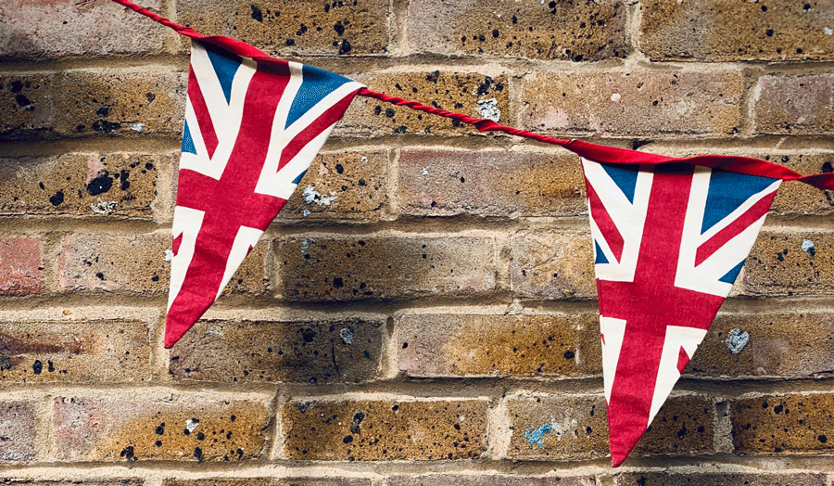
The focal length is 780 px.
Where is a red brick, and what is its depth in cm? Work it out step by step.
Pixel: (385, 268)
Endpoints: (280, 270), (493, 264)
Size in pixels = √((493 − 280)² + (270 − 264)²) = 213 px
Physical size ≈ 21.3 cm
Distance = focal length × physical size / size in pixels = 780 × 21.3 / 213 = 78.0 cm
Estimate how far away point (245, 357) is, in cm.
78.0
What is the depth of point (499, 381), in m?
0.78
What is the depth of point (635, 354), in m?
0.62
